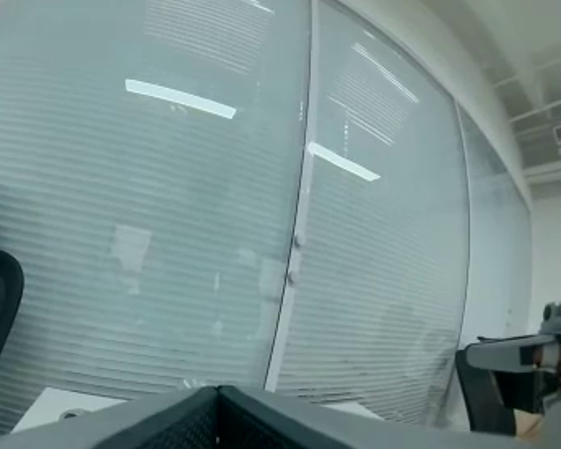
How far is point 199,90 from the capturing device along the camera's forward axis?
0.595 m

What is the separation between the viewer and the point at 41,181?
1.231ft

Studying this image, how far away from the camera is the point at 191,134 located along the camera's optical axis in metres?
0.563

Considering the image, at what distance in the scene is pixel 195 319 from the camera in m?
0.495

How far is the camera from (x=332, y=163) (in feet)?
2.506

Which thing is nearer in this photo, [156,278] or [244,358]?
[156,278]

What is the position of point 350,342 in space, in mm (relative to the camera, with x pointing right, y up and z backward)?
(227, -350, -704)

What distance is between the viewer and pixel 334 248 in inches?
28.11

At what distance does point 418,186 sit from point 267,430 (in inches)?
44.42

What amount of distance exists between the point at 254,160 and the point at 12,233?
0.597m

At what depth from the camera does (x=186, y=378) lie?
457 mm

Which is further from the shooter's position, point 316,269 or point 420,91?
point 420,91

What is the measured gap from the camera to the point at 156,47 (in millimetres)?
558

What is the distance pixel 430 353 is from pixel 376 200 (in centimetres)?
71.1

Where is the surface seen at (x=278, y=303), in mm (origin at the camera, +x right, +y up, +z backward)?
(0, -198, -602)

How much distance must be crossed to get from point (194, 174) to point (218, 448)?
550 millimetres

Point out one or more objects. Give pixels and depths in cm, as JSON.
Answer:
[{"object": "blinds", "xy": [169, 184], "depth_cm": 51.8}]

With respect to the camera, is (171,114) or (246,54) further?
(246,54)
